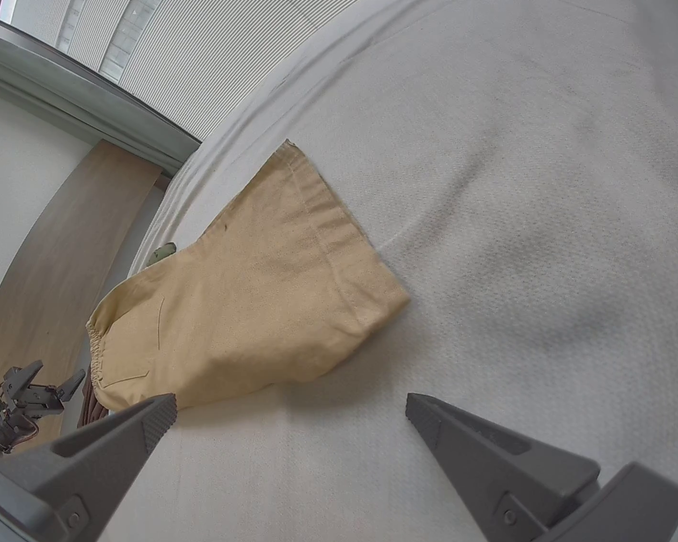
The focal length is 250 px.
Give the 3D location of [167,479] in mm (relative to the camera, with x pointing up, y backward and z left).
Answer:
(-215, -165, 162)

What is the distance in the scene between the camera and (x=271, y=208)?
22.1cm

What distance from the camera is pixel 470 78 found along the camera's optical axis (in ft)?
0.47

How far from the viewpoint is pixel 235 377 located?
0.13 meters

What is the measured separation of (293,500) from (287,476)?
1.4 cm

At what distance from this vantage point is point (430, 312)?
107mm

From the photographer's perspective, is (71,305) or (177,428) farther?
(71,305)

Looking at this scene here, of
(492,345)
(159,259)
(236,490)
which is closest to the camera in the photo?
(492,345)

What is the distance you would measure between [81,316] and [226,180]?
848 mm

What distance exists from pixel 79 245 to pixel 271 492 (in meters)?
1.16

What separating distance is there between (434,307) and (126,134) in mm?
1459

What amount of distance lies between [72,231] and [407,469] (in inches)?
49.39

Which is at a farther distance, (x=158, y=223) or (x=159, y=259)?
(x=158, y=223)

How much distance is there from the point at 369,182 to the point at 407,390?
12.7cm

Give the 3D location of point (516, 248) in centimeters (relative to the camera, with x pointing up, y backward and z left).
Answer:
(0.9, -9.3, -7.2)

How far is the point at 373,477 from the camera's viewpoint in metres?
0.09

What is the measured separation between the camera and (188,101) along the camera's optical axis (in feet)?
2.91

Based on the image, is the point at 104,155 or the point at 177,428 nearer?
the point at 177,428

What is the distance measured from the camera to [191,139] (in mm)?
1004

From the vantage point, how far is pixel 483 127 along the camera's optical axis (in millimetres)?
124

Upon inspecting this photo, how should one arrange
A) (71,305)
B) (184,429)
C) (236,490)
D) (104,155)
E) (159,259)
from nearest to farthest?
(236,490) → (184,429) → (159,259) → (71,305) → (104,155)

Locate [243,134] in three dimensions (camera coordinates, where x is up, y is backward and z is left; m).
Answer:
(0.287, -0.453, 0.188)

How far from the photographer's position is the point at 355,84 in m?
0.24
